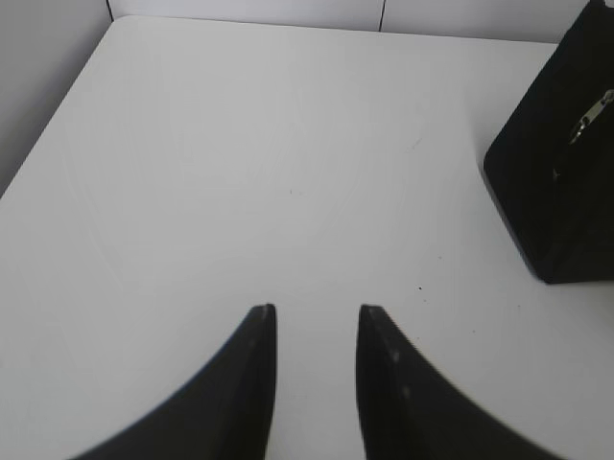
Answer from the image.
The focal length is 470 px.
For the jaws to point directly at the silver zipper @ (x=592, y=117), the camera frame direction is up.
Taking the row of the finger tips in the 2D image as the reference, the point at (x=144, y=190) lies above it.
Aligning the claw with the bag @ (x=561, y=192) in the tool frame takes 19.7cm to the right and 4.1cm down.
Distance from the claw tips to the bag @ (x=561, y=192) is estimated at 32.9cm.
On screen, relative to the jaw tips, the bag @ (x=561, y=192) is higher.
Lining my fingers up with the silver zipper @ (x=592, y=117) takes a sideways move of 20.1cm to the right.
